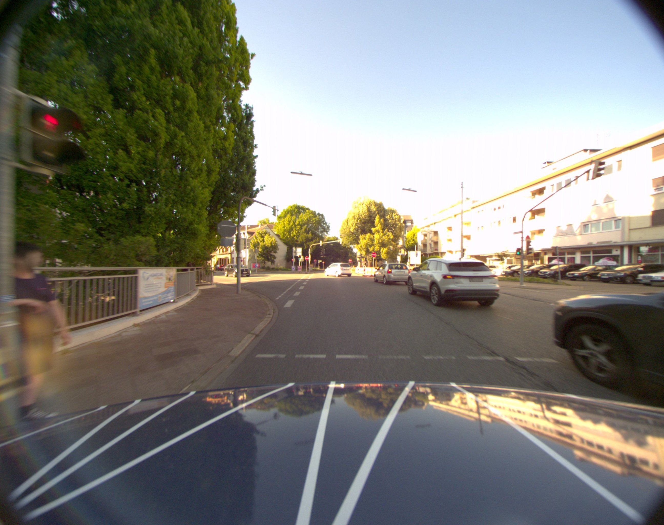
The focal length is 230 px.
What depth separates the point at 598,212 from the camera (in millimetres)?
23935

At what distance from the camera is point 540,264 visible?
1250 inches

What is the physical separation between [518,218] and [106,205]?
4390 centimetres

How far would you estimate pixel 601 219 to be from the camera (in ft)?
77.6

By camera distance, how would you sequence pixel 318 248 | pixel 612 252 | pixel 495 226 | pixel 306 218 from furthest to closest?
pixel 306 218 → pixel 318 248 → pixel 495 226 → pixel 612 252

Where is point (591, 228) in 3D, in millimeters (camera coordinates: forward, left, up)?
(25350, -28063, 4003)

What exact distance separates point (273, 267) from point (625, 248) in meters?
54.6

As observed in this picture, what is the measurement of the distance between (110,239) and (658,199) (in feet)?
123

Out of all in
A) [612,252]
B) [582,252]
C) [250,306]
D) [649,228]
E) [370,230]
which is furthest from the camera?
[370,230]

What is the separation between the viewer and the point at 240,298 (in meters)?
11.4

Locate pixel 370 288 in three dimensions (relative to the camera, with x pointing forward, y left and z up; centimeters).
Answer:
(1526, -242, -151)

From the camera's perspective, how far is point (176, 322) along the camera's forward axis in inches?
243

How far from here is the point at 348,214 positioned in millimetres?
55859

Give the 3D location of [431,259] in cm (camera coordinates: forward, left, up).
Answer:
(5383, -2274, 129)

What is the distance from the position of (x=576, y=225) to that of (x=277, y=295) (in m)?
33.6

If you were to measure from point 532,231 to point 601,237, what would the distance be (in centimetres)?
769

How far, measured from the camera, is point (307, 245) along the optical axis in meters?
62.1

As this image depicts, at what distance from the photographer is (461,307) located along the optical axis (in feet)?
22.3

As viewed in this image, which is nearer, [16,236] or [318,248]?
[16,236]

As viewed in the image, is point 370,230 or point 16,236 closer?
point 16,236

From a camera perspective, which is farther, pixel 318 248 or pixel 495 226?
pixel 318 248

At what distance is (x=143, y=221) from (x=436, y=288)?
1086cm

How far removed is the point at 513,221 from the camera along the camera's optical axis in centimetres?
3518
